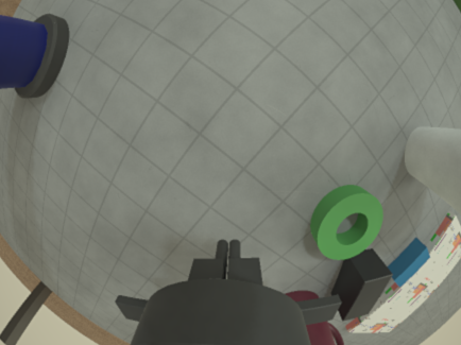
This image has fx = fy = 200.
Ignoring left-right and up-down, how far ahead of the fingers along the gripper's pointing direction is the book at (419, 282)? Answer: Only counting the approach direction, the book at (419, 282) is forward of the fingertip plane by 1.4 cm.
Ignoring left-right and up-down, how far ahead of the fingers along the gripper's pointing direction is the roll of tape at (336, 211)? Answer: Only counting the approach direction, the roll of tape at (336, 211) is forward of the fingertip plane by 0.6 cm.
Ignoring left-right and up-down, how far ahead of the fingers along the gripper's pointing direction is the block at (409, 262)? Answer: Only counting the approach direction, the block at (409, 262) is forward of the fingertip plane by 0.6 cm.
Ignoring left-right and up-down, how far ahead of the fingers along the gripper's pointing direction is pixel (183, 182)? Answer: Only counting the approach direction, pixel (183, 182) is forward of the fingertip plane by 2.5 cm.
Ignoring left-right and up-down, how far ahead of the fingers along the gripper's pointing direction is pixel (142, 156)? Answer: Only counting the approach direction, pixel (142, 156) is forward of the fingertip plane by 2.5 cm.
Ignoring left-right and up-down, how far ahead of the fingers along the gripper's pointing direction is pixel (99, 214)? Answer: Only counting the approach direction, pixel (99, 214) is forward of the fingertip plane by 2.6 cm.
